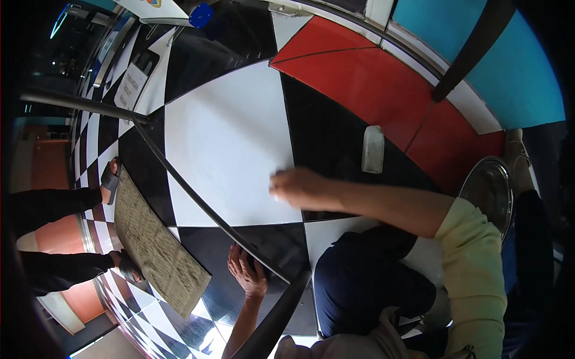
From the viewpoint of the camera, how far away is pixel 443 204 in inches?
7.22

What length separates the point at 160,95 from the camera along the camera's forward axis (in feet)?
1.551

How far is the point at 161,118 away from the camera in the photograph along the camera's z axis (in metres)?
0.481

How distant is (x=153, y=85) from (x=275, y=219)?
65.2 cm

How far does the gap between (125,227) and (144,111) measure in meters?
0.544

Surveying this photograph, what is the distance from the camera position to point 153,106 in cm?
48.4

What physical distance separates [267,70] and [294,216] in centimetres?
35.6

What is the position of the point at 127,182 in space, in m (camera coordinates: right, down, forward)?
(-0.676, 0.012, 0.541)

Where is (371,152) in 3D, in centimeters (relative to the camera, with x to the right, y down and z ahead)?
(14.9, -4.9, 31.6)

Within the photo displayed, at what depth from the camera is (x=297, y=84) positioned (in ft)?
1.247

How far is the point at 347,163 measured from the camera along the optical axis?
0.357m

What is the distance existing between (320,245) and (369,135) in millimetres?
259

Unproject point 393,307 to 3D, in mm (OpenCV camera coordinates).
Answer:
(207, 259, 262)

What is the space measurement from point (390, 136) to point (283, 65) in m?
0.296

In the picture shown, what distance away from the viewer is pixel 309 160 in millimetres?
384

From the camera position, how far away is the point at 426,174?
32.1cm

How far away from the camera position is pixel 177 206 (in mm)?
491

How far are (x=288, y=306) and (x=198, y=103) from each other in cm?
52.0
